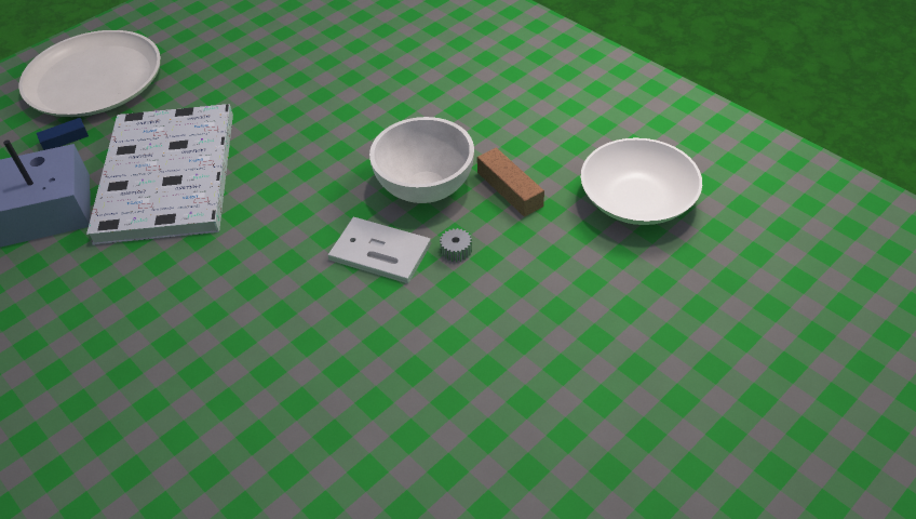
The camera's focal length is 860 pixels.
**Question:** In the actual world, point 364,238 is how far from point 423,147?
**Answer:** about 143 millimetres

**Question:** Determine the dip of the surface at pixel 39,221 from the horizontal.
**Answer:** about 90°

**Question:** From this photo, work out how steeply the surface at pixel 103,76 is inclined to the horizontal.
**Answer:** about 0°

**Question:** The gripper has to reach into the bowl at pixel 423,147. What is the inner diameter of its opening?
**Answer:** about 105 millimetres

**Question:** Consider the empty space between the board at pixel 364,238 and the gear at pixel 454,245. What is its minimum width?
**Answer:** about 12 millimetres

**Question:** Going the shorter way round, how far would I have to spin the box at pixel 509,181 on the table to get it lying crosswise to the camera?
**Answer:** about 55°

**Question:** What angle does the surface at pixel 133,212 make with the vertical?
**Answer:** about 90°

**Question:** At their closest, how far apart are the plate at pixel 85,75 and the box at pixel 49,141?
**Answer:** about 6 millimetres

